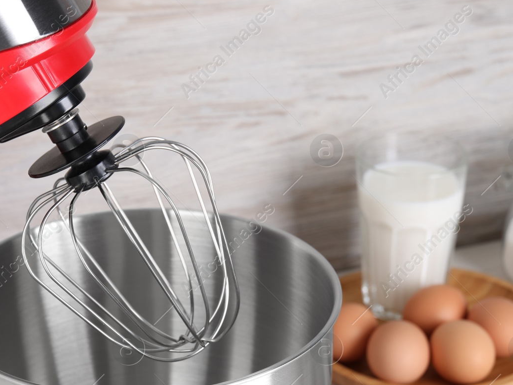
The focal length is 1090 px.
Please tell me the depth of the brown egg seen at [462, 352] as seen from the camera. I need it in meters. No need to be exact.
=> approximately 0.79 meters
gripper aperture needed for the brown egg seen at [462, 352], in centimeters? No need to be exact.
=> approximately 5 centimeters
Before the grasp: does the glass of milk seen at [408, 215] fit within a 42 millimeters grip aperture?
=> no
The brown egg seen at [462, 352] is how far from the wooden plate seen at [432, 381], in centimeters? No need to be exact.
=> approximately 4 centimeters
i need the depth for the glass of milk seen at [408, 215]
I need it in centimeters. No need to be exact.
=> approximately 87 centimeters
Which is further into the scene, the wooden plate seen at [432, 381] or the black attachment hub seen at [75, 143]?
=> the wooden plate
